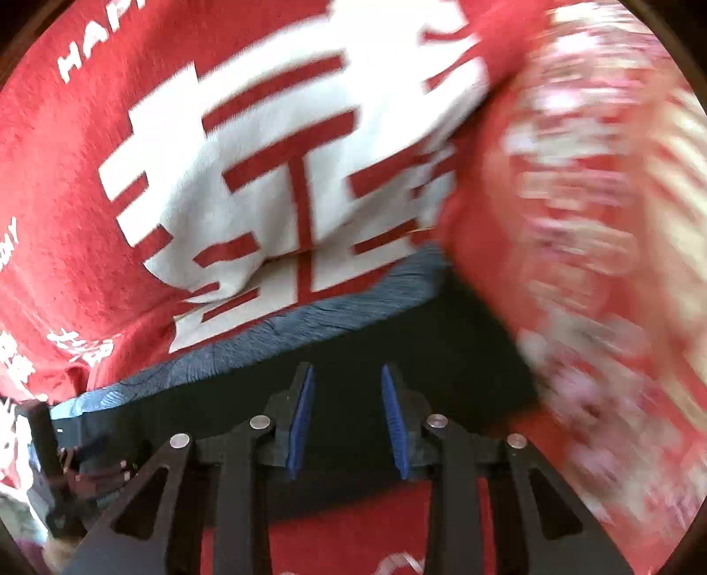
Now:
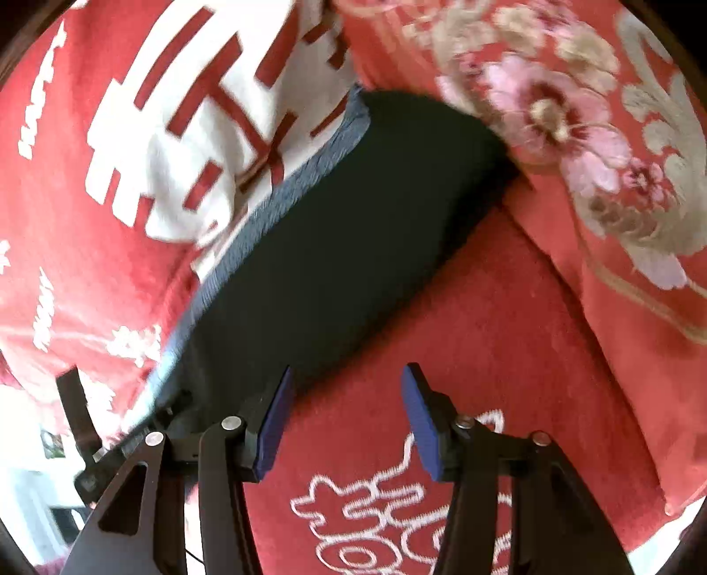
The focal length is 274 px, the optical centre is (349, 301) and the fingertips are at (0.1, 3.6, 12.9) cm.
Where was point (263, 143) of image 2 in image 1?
[310, 241]
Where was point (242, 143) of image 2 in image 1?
[289, 229]
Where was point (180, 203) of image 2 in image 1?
[195, 254]
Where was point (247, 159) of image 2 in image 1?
[286, 248]
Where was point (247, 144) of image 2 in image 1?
[294, 234]
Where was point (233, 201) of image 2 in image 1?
[248, 278]
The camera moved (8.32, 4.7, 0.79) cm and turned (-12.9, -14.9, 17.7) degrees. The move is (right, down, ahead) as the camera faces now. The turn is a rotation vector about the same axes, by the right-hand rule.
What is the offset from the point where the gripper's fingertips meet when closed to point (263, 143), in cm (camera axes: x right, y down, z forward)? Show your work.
Match in image 1: (310, 241)
Lens distortion: too large to triangulate
Estimated depth ≈ 21.8 cm
Right of the camera ≈ -8.1 cm
Down from the camera ≈ -14.9 cm
From the fingertips = (right, down, depth) − fingertips = (-8.1, -14.9, 21.8) − (0.1, 3.6, 12.9) = (-8.2, -18.5, 8.9) cm
Would the fingertips close on that exact spot? no
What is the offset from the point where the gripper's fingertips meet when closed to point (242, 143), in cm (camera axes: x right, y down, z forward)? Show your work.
Match in image 1: (289, 229)
Lens distortion: too large to triangulate
Estimated depth ≈ 20.9 cm
Right of the camera ≈ -9.9 cm
Down from the camera ≈ -14.8 cm
From the fingertips = (right, down, depth) − fingertips = (-9.9, -14.8, 20.9) − (0.1, 3.6, 12.9) = (-10.0, -18.4, 8.0) cm
Would the fingertips close on that exact spot? no
